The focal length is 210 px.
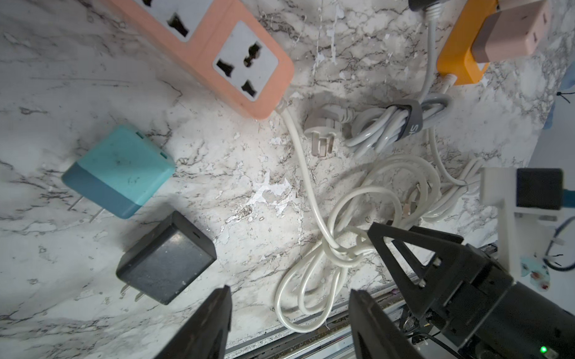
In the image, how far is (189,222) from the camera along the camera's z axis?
0.587 feet

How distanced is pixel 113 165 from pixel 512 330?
27.9 centimetres

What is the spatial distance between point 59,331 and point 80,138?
0.15m

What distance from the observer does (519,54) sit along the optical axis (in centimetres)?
20.7

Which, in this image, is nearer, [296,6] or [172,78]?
[172,78]

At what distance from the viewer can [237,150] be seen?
18.5 centimetres

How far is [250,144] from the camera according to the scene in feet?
0.62

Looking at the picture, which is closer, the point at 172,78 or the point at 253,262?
the point at 172,78

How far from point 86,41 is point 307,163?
18.0 centimetres

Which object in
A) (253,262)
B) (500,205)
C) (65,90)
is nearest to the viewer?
(65,90)

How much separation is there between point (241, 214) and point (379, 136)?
15.2 centimetres

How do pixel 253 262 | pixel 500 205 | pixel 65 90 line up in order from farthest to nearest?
pixel 253 262, pixel 500 205, pixel 65 90

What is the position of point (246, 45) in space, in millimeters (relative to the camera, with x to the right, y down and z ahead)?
(-25, -77, 128)

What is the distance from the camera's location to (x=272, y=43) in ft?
0.44

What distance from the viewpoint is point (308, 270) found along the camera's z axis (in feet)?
0.84

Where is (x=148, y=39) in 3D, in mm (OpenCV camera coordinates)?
(-92, -87, 140)

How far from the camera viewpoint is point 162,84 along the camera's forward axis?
0.15 m

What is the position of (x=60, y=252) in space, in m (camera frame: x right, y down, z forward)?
(-0.164, 0.049, 0.151)

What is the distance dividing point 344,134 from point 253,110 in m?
0.12

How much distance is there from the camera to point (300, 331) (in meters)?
0.27

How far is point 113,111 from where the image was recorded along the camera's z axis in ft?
0.47

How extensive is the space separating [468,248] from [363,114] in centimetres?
13.9

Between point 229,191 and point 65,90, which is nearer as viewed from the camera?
point 65,90
